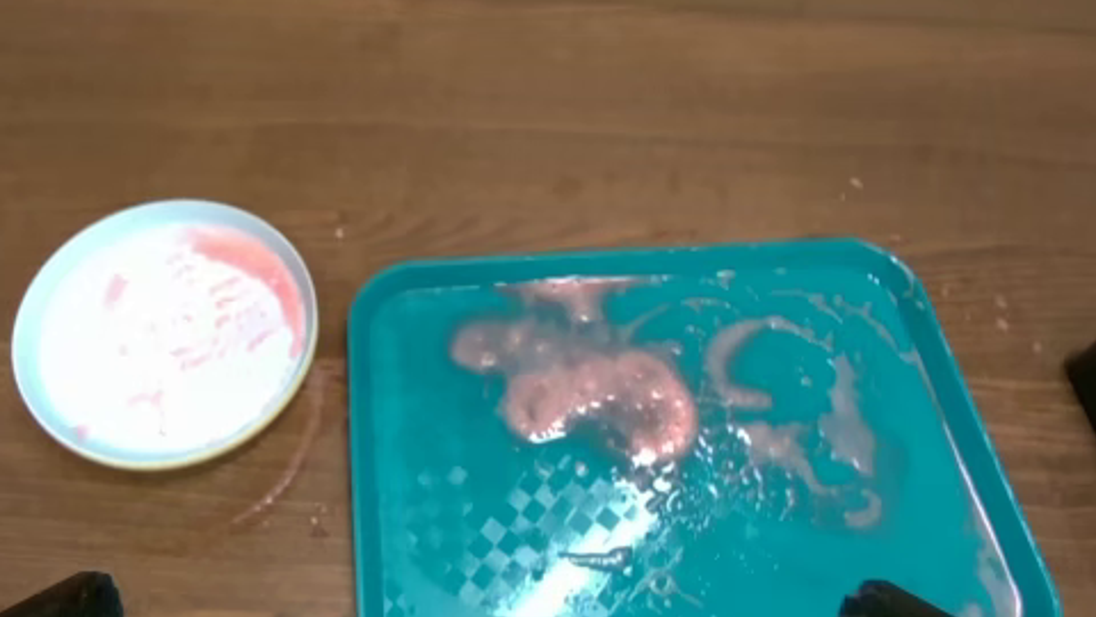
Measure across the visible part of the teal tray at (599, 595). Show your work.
Real size ≈ 41.0 cm
Edge pixels: (355, 515), (991, 451)
Apparent size = √((991 - 355)² + (515 - 451)²) = 639 px
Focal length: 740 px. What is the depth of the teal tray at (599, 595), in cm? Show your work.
Distance from the camera = focal length · real size / apparent size = 740 · 41.0 / 639 = 47.5 cm
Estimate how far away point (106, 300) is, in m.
0.487
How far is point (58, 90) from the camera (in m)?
0.587
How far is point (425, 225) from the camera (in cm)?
54.9
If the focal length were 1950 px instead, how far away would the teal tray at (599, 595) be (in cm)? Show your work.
Distance from the camera = focal length · real size / apparent size = 1950 · 41.0 / 639 = 125.1 cm
